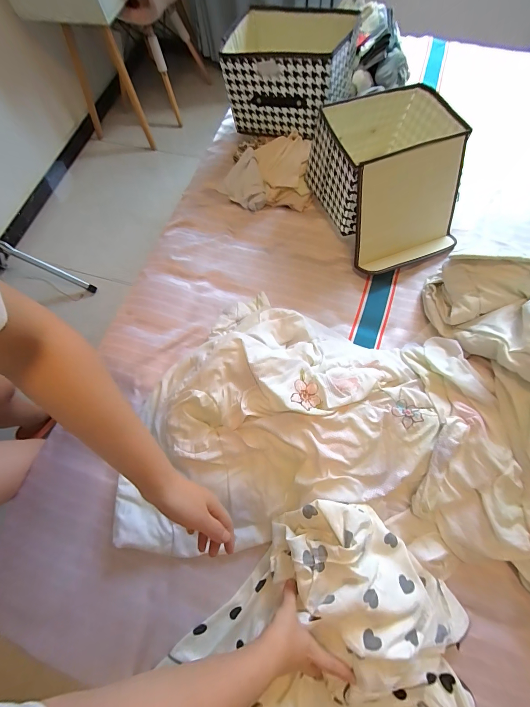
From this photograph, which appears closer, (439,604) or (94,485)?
(439,604)

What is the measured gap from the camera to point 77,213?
1467mm

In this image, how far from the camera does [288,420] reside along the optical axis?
0.495m

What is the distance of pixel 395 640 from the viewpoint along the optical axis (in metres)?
0.407

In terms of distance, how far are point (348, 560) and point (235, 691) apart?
0.200 meters

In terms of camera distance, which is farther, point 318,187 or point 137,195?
point 137,195

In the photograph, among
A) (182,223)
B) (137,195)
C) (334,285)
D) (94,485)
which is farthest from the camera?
(137,195)

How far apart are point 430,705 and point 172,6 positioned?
2.321m

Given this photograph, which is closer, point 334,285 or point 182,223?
point 334,285

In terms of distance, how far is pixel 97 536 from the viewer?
1.760 ft

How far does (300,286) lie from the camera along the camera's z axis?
687 millimetres

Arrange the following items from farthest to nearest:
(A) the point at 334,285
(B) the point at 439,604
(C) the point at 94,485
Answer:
1. (A) the point at 334,285
2. (C) the point at 94,485
3. (B) the point at 439,604

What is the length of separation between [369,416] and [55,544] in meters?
0.601

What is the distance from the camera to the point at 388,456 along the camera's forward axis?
0.496 meters

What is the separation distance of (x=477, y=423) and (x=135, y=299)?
717mm

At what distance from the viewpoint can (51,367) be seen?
0.947 ft

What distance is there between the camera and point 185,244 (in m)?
0.739

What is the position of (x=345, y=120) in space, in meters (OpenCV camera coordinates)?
(0.177, -0.513, 0.665)

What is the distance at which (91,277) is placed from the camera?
132.4 centimetres

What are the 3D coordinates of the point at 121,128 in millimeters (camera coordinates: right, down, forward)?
(-756, -1186, 1585)

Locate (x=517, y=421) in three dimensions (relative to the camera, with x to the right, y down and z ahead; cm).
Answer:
(41.5, 11.2, 49.6)

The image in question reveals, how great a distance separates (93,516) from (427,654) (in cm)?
57.1

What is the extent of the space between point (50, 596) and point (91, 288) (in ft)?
3.738
